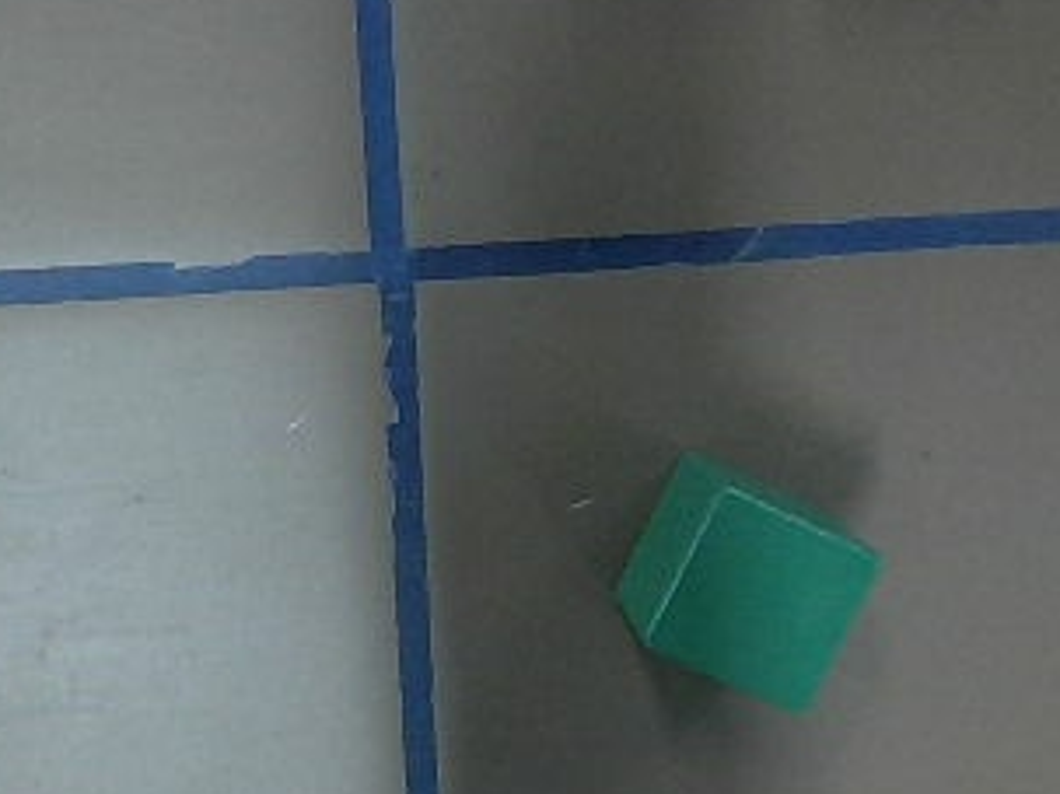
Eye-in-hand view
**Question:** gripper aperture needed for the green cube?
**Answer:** 2.4 inches.

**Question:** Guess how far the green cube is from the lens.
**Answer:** 17.1 inches.

